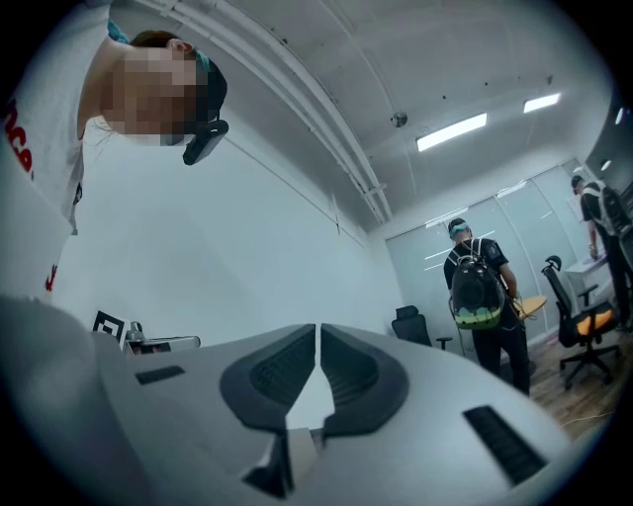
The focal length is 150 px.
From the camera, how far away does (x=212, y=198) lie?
56.4 centimetres

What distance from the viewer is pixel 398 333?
1.604 meters

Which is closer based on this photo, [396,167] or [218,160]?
[218,160]

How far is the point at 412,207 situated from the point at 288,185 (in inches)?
88.30

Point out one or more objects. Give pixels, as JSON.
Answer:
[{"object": "backpack", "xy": [478, 287]}]

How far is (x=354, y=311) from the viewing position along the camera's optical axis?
1.247m

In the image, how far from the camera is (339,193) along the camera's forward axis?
2206mm

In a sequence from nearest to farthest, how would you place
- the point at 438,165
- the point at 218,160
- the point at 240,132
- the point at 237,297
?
the point at 237,297
the point at 218,160
the point at 240,132
the point at 438,165

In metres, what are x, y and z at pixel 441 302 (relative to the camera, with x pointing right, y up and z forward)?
(1.731, -0.711, 1.662)

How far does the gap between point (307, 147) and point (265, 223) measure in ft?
5.524

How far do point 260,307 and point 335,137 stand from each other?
155.5 centimetres

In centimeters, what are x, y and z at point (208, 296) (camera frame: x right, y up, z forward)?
(-37.6, -15.7, 43.9)

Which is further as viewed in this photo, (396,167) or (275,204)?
(396,167)

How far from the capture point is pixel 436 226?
1.972m

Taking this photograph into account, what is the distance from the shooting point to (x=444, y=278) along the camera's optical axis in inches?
68.03

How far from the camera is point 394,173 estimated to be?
2458mm

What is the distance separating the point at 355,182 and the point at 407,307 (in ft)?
5.869

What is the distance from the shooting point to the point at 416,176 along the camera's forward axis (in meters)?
2.298
